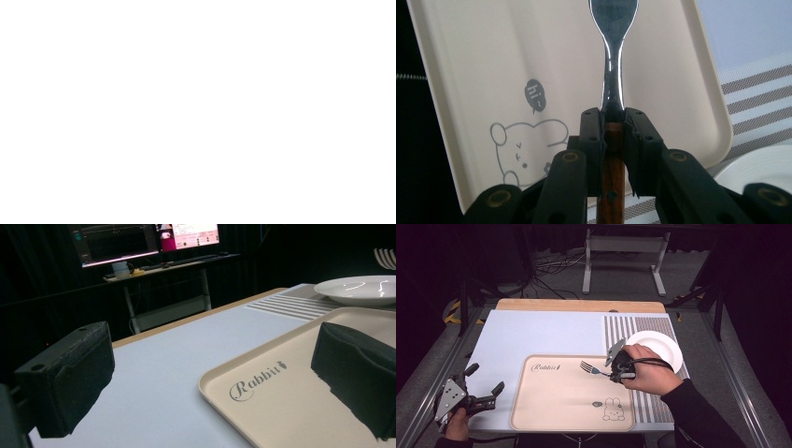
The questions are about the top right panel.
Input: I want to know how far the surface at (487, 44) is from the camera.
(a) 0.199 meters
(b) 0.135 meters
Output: (a)
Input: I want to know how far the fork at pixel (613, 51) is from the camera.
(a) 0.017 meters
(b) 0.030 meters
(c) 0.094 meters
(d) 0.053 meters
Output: (c)
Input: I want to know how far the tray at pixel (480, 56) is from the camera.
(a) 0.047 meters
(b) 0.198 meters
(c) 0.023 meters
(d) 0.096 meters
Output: (b)
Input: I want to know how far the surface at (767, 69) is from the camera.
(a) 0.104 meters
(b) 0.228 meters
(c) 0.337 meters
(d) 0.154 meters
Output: (b)
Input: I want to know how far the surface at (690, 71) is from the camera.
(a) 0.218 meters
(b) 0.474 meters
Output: (a)
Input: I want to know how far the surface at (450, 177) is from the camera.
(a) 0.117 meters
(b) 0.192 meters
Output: (b)
